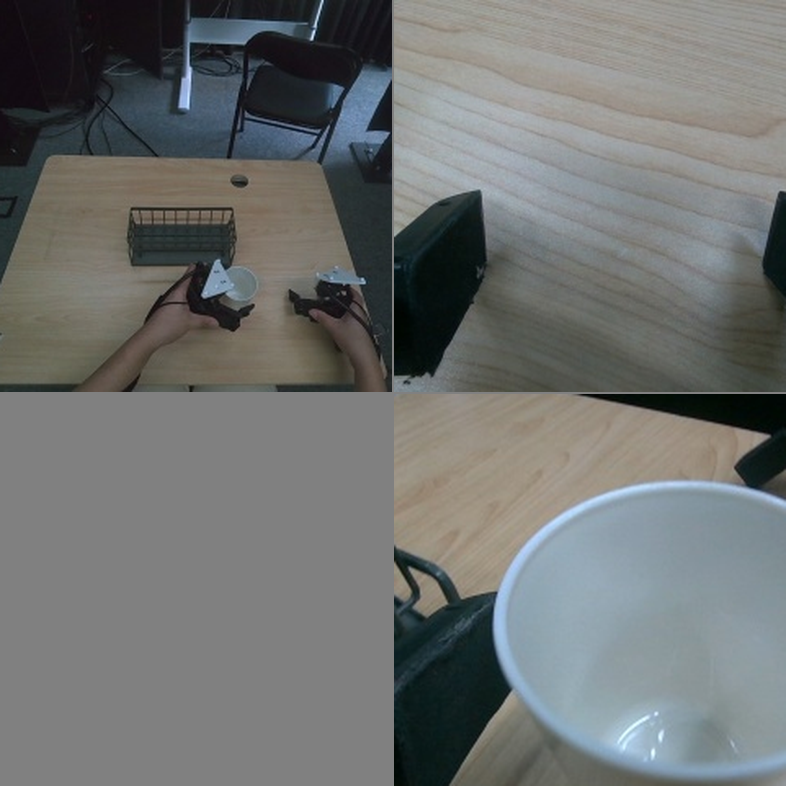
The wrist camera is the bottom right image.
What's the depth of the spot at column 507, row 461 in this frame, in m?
About 0.334 m
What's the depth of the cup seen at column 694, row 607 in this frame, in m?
About 0.110 m
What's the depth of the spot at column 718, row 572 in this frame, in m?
About 0.099 m
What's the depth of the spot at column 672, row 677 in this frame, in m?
About 0.135 m
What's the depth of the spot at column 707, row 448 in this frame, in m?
About 0.321 m
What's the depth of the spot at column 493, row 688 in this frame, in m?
About 0.088 m
